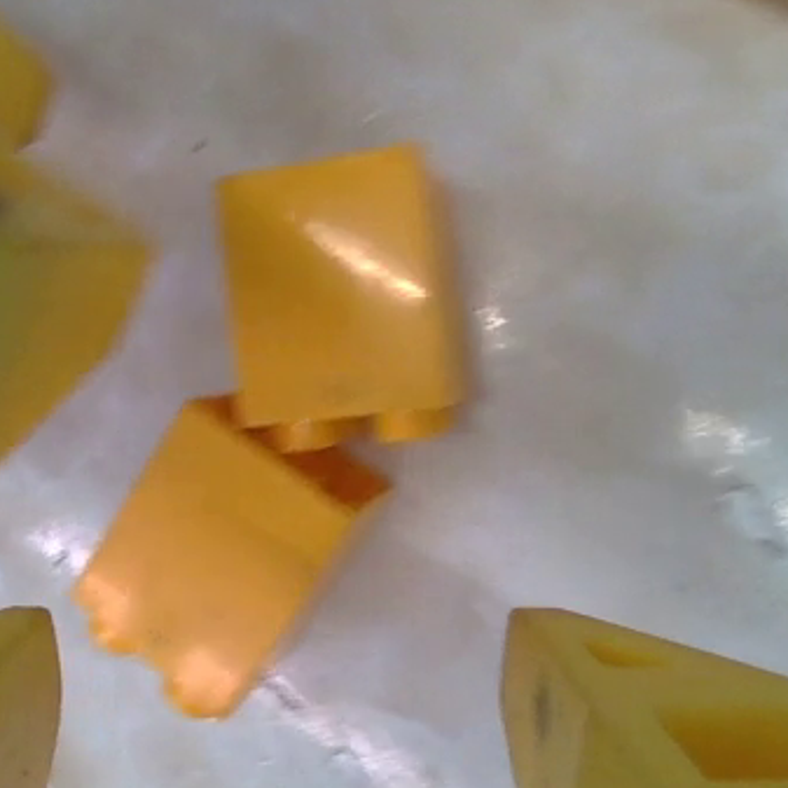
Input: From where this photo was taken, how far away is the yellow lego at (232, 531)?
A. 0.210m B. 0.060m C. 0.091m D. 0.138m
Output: D.
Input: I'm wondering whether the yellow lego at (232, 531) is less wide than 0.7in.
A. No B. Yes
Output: A.
